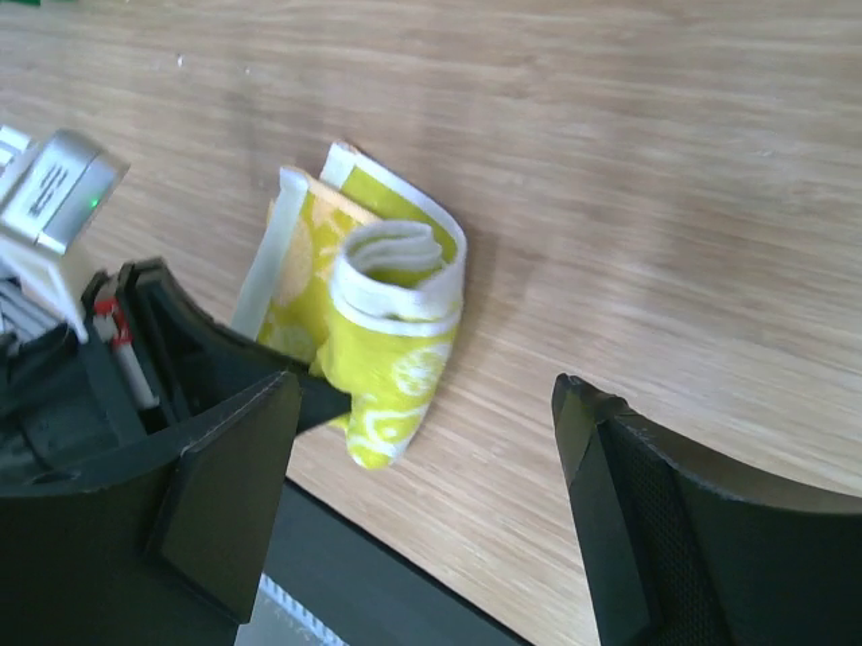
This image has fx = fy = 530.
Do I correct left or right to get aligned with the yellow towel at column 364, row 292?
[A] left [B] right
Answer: A
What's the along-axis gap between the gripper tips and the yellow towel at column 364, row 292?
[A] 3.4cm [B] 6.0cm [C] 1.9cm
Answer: B
